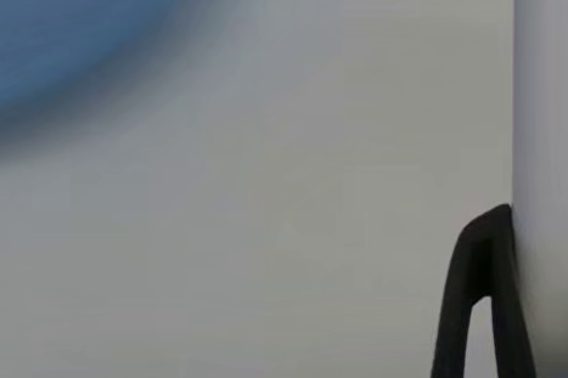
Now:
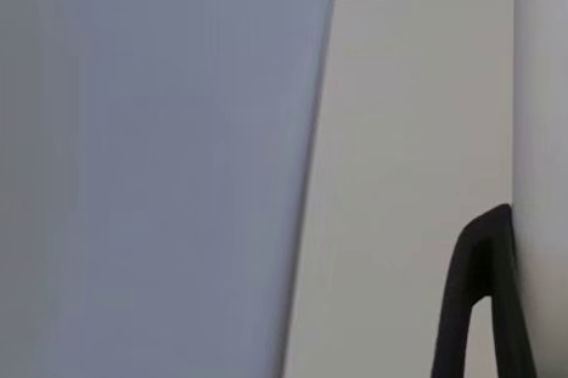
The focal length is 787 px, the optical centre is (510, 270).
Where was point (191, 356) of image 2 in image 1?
out of view
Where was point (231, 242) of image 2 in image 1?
out of view
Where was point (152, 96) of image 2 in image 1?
out of view
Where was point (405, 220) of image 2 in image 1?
out of view
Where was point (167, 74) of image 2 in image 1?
out of view
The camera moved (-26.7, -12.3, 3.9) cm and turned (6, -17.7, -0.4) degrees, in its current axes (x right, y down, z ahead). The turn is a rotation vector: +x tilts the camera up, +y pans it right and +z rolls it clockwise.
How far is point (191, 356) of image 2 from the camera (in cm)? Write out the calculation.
In image 1: out of view, so can't triangulate
Depth: about 28.6 cm
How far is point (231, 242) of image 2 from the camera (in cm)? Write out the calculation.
In image 1: out of view, so can't triangulate
Depth: about 30.6 cm
